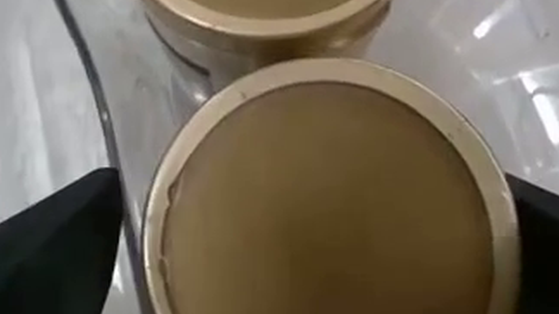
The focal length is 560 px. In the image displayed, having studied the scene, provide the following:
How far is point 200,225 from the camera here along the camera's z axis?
9.2 centimetres

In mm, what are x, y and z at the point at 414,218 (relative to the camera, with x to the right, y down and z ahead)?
(22, 10, 93)

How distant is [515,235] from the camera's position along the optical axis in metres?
0.093

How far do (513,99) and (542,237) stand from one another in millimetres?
138

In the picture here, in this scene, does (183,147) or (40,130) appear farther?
(40,130)

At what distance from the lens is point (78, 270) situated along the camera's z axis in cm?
8.3

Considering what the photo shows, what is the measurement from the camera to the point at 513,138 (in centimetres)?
21.2

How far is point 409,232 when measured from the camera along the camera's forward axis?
0.092m

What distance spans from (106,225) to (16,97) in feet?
0.466

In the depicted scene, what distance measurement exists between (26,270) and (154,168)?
0.466ft

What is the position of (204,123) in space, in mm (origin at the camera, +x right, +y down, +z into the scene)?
(-13, -6, 94)

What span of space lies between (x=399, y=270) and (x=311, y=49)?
42mm

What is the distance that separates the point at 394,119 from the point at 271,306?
0.118ft

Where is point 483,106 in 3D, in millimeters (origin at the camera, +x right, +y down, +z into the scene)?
(76, -19, 214)

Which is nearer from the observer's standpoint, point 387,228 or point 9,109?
point 387,228

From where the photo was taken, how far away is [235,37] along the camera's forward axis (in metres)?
0.099

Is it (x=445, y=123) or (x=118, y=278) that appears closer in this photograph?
(x=445, y=123)

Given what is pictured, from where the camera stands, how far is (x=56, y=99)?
0.212 metres

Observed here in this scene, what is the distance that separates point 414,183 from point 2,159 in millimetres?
169

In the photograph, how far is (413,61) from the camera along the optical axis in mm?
216

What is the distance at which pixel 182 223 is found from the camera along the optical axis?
0.301 ft
